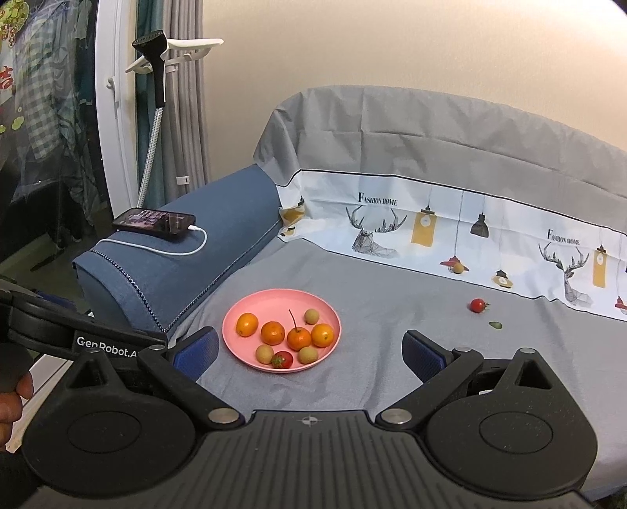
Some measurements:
[request] What's farther from the viewpoint: the pink plate at [274, 302] or the spot at [144, 307]?
[reply] pink plate at [274, 302]
[request] What's the distance from my viewpoint to the garment steamer at [159, 78] in inches? Roughly is fine. Just the number.
[reply] 27
[request] Which is at a greater distance from the camera, the loose cherry tomato at [477, 304] or the blue sofa armrest at [176, 266]?
[reply] loose cherry tomato
[request] What is the depth value of the small green leaf at [495, 324] in inches? Roughly is fine. Just the number.
[reply] 20
[request] Say the depth of the pale round fruit at [311, 316]. I need it in inches. Roughly is fine. Just the number.
[reply] 20
[request] Camera-to-spot at [162, 366] range in inches? Roughly is fine. Just the number.
[reply] 3
